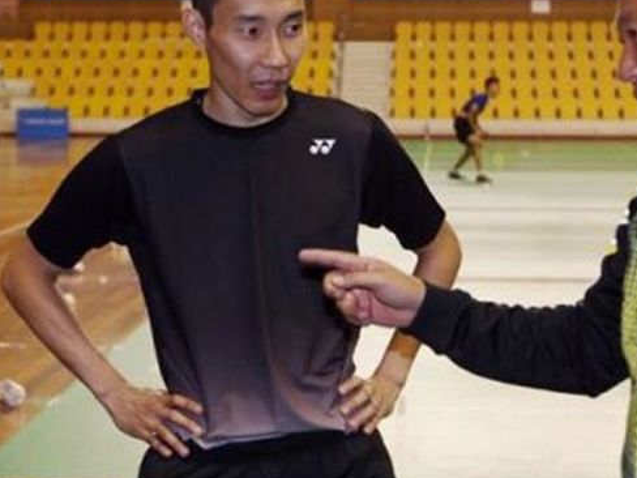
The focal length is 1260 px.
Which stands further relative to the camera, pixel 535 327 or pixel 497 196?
pixel 497 196

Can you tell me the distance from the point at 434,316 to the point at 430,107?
84.5ft

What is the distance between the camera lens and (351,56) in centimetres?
2924

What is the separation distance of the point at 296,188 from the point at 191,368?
0.48 m

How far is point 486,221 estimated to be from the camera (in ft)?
47.3

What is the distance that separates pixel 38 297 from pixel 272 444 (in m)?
0.71

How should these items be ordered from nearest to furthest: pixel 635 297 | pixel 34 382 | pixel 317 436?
pixel 635 297 → pixel 317 436 → pixel 34 382

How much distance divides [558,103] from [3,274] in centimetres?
2614

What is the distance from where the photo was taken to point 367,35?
2967 centimetres

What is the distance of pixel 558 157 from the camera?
76.2 feet

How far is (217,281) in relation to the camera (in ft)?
9.36

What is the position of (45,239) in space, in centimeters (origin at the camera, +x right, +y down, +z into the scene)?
(-66, 0, 303)

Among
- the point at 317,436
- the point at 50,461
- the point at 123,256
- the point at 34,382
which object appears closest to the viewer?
the point at 317,436

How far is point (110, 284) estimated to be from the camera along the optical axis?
10.7 m

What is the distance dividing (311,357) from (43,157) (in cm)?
2015

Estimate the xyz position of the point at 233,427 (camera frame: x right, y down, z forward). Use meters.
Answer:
(-0.19, 0.42, 2.82)

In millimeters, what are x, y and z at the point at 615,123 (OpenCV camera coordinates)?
(6574, -2559, 27980)

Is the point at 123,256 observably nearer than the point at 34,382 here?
No

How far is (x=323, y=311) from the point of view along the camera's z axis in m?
2.87

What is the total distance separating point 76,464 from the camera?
6050 mm

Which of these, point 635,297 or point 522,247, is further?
point 522,247

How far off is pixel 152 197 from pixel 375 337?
5.83 m

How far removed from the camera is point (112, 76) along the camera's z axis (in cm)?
2919
